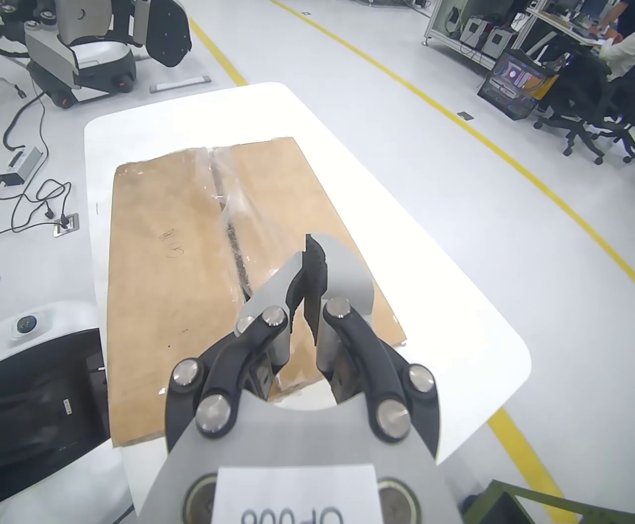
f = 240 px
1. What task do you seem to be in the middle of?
I seem to be reaching toward the flat brown cardboard on the white table, perhaps to handle it.
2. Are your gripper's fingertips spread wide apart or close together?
My gripper's fingertips are close together.
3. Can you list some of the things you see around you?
White table, brown cardboard, clear plastic, cables, office chair, yellow floor lines
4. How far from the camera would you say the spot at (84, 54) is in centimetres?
142 centimetres
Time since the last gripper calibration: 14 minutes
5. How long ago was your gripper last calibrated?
My gripper was last calibrated 14 minutes ago.
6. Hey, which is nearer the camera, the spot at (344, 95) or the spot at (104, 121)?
the spot at (104, 121)
